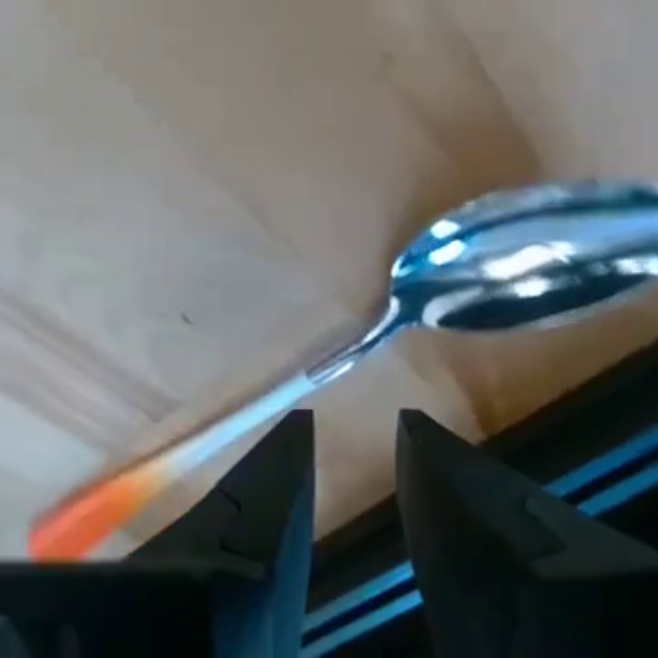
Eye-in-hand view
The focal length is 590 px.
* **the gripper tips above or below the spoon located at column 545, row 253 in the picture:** Below.
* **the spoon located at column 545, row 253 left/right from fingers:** Right 3.3 centimetres.
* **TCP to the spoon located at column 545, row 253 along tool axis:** 0.9 centimetres.
